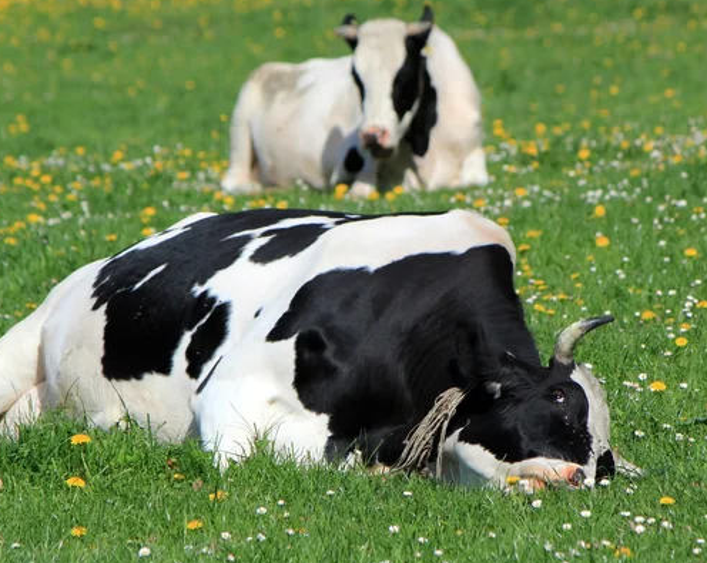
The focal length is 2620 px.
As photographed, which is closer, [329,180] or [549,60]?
[329,180]

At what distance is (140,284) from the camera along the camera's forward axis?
49.9 ft

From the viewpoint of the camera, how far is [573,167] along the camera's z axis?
95.6 feet

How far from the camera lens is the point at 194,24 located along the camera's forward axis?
6325 cm

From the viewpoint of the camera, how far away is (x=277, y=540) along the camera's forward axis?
10092 mm

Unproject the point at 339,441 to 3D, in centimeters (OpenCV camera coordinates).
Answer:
(-6, 75, 1230)

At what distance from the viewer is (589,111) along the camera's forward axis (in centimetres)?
4088

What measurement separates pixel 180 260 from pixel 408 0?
47991mm

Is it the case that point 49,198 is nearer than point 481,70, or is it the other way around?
point 49,198

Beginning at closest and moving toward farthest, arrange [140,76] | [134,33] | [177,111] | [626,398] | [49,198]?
1. [626,398]
2. [49,198]
3. [177,111]
4. [140,76]
5. [134,33]

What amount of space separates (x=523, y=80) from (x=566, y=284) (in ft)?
97.1

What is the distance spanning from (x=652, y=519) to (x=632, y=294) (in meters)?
7.79

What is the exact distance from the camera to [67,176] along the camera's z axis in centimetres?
3064

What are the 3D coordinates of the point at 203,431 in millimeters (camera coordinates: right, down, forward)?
(-740, 737, 12889)

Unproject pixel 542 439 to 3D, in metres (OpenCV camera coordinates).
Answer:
(0.78, 0.65, 10.75)

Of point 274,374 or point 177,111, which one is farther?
point 177,111

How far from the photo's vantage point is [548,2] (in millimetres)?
62481

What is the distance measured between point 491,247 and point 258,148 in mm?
19336

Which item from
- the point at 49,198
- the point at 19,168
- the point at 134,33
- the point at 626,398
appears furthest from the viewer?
the point at 134,33

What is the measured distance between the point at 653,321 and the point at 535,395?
20.0 ft

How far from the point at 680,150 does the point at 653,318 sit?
37.8 ft

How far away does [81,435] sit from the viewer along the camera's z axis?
12.4m

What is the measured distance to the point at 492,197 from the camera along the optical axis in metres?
25.1
